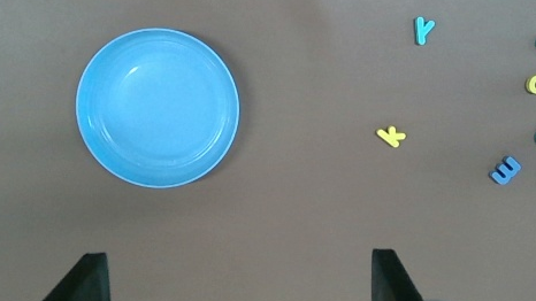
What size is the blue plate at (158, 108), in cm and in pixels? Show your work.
Physical size ≈ 19.8 cm
Opposite edges: (76, 107), (239, 107)
Size in pixels = 239 - 76 = 163 px
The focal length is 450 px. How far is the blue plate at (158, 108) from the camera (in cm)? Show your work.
Distance = focal length × physical size / size in pixels = 450 × 19.8 / 163 = 54.7 cm
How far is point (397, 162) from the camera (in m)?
0.587
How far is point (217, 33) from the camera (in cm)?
56.3
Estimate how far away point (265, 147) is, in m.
0.580
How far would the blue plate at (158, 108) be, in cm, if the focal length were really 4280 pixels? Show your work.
Distance = focal length × physical size / size in pixels = 4280 × 19.8 / 163 = 519.9 cm
